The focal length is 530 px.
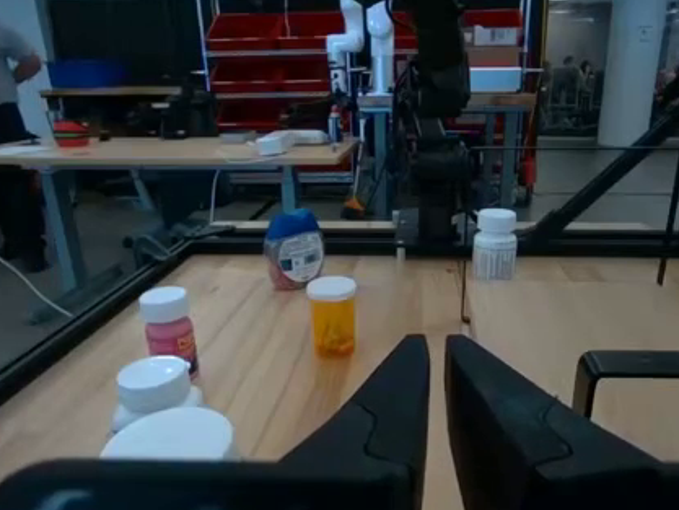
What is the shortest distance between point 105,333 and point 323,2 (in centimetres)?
488.8

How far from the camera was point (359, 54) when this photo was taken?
8.181 feet

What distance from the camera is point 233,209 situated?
419.4 cm

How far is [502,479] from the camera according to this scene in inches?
2.73

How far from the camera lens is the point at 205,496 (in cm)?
3.4

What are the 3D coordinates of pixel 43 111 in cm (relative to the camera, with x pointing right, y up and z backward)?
(-264.0, 128.1, -505.9)

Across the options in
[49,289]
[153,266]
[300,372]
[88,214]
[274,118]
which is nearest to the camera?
[300,372]

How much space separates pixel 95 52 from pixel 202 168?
365.5cm

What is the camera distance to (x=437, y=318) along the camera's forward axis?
561 millimetres

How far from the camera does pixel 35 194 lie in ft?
10.11

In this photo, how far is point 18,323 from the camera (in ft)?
9.06

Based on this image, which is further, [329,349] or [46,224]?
[46,224]

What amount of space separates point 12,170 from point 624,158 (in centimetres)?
308.3

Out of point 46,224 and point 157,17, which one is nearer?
point 46,224

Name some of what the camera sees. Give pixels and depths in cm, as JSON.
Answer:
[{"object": "white-capped bottle", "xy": [155, 386], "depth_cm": 31.1}, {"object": "blue-capped bottle", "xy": [293, 246], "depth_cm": 64.5}, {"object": "pink-capped bottle", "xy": [165, 323], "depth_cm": 45.0}, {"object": "small orange bottle", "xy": [332, 315], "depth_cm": 48.2}]

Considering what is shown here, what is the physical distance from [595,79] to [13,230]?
4.88 m

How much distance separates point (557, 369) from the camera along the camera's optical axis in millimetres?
375

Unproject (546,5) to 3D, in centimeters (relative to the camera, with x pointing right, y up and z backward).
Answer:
(186.7, 224.9, -463.5)
